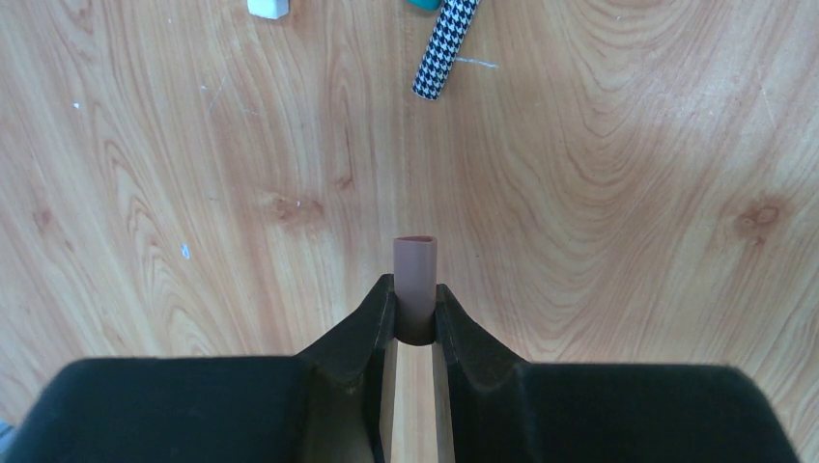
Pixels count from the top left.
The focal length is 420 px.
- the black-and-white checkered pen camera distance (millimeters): 126
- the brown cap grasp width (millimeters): 11
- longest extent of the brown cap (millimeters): 32
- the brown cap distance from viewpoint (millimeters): 113
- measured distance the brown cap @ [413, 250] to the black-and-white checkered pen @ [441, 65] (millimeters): 58
